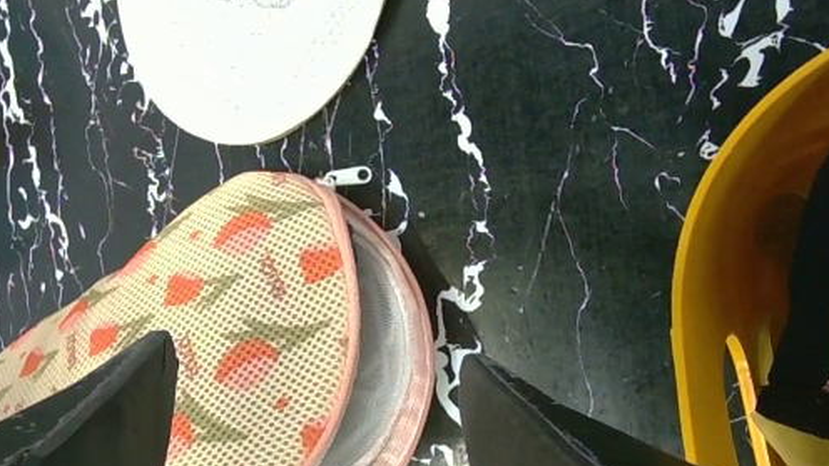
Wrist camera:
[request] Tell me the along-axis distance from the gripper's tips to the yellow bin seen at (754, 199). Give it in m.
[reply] 0.041 m or so.
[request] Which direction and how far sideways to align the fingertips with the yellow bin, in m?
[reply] Best guess: 0.113 m right.
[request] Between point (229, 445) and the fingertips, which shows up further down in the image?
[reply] In the image, point (229, 445) appears further down.
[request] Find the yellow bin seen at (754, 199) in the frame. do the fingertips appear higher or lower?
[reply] In the frame, the fingertips appear lower than the yellow bin seen at (754, 199).
